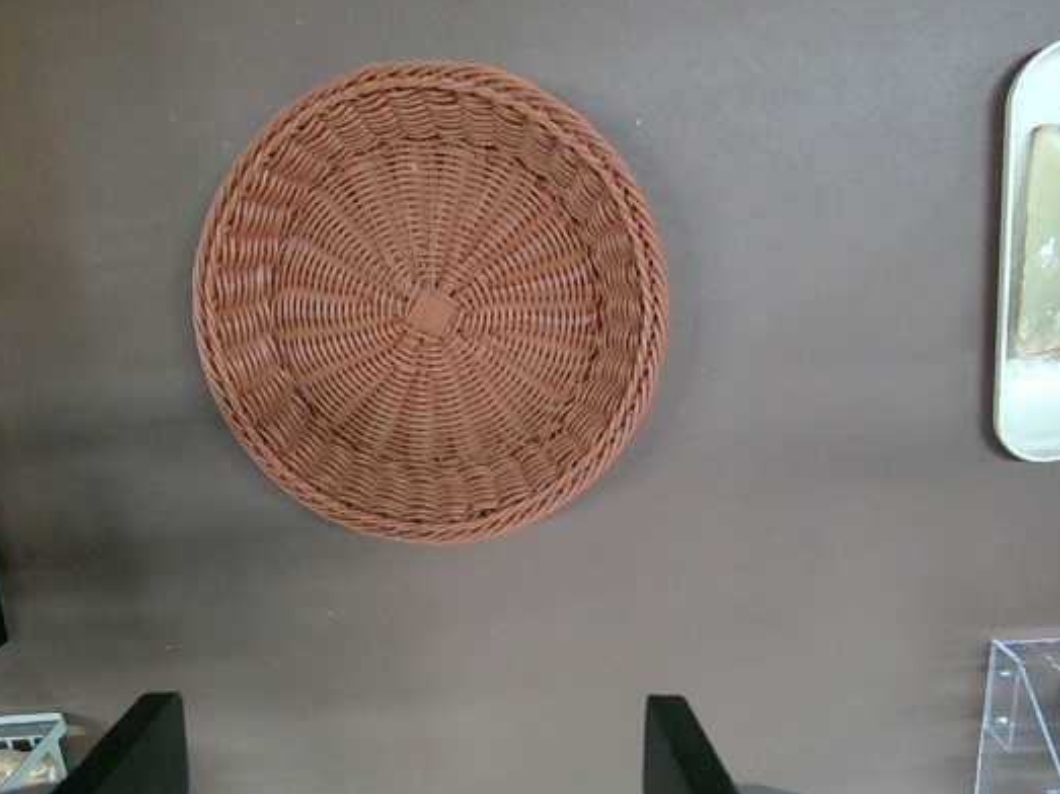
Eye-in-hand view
Query: With the gripper opened to 8 inches, will the reddish-brown wicker basket fit between the fingers?
Result: No.
